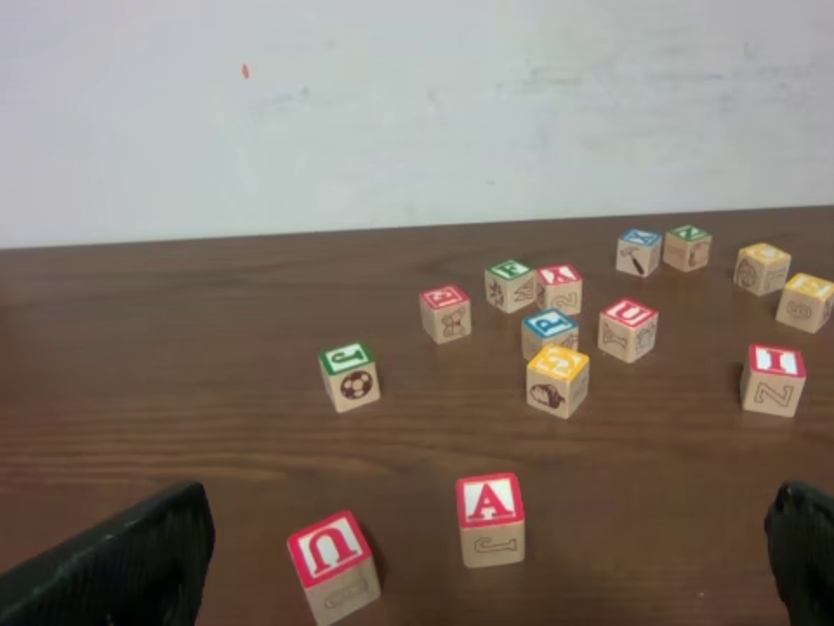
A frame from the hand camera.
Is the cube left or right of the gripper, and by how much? Right by 0.4 cm.
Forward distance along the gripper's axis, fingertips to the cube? Approximately 12.3 cm.
